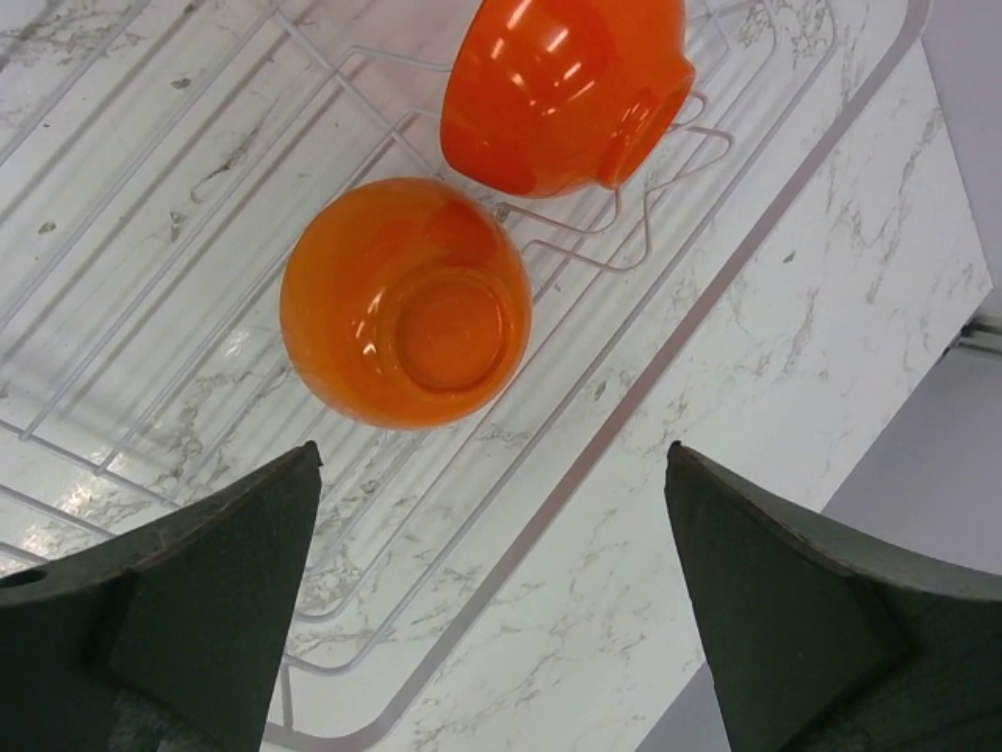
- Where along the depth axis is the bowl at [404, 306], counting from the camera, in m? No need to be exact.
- 0.23 metres
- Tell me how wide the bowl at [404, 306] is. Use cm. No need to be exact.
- 10 centimetres
